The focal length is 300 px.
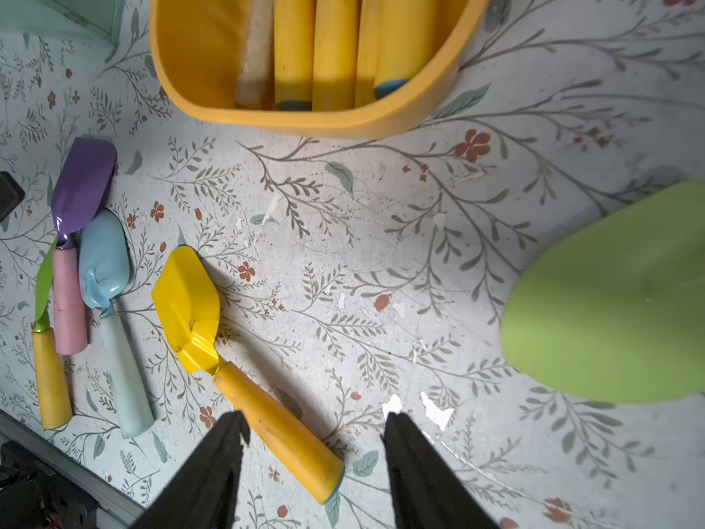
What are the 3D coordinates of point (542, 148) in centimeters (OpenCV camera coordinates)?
(9.2, -5.3, 15.8)

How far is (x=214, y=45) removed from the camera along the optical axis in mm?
177

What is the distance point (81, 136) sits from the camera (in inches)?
10.63

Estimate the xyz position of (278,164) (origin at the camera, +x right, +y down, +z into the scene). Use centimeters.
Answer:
(-5.4, -6.6, 20.4)

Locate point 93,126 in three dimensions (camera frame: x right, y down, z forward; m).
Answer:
(-0.259, -0.129, 0.263)

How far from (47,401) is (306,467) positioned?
0.31 metres

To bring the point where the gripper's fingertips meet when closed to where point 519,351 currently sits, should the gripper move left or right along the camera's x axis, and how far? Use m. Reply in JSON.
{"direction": "right", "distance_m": 0.095}

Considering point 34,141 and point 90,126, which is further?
point 34,141

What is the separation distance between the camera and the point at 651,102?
5.73 inches

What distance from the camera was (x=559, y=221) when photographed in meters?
0.16

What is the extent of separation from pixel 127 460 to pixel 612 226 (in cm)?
42.0

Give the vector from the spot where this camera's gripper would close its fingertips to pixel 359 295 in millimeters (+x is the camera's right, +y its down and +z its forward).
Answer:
(15, -31, 97)

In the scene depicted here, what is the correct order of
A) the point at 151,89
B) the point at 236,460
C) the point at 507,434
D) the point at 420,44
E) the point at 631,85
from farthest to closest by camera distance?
the point at 151,89 > the point at 507,434 > the point at 631,85 > the point at 420,44 > the point at 236,460

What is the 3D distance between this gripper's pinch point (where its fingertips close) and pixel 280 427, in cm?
11.1

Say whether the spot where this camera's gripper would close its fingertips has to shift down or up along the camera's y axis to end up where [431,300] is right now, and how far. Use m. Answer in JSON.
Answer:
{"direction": "up", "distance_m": 0.030}

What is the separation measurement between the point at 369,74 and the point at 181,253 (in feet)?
0.59

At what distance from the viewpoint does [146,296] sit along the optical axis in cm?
25.4

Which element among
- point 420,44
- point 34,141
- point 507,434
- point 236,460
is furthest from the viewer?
point 34,141

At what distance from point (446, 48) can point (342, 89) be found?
0.07 m

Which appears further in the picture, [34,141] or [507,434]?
[34,141]

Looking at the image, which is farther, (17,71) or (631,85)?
(17,71)

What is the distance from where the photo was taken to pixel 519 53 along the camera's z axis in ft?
0.52

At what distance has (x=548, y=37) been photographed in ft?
0.50

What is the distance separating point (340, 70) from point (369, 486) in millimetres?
236

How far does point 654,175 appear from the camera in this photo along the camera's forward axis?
0.482ft

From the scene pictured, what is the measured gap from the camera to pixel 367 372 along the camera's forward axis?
7.65 inches

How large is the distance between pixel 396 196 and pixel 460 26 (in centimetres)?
8.6
